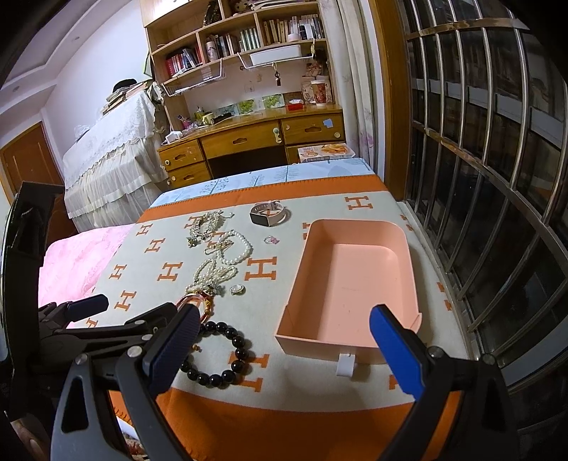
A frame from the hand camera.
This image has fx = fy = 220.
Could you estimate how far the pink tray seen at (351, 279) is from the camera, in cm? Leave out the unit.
26.7

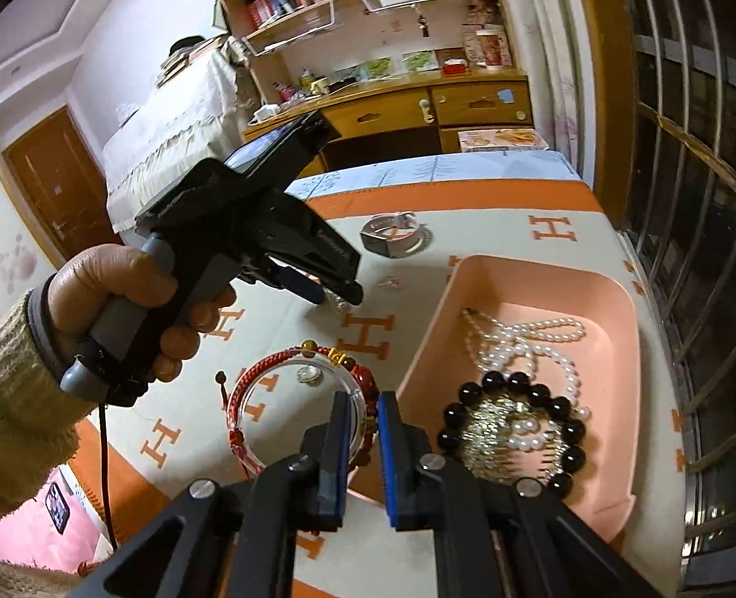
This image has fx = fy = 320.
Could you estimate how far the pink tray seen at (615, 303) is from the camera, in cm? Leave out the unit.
16.7

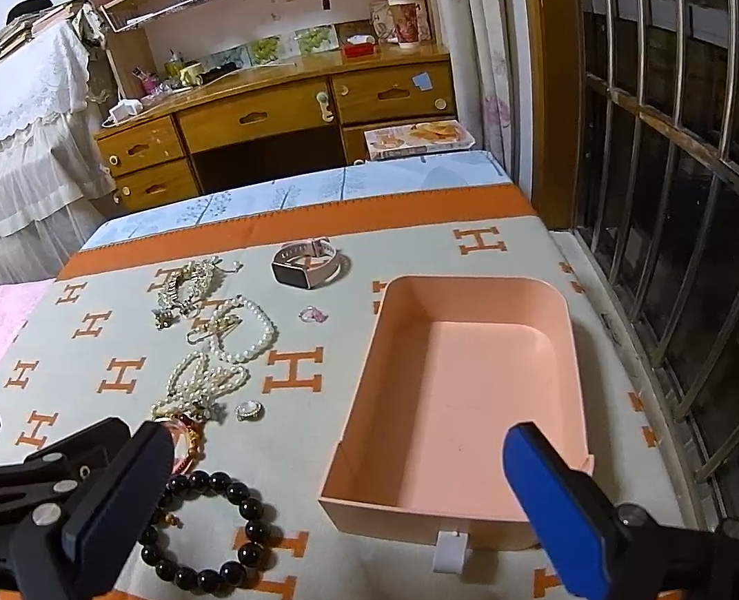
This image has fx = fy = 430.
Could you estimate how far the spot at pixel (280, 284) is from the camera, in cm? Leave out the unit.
40.6

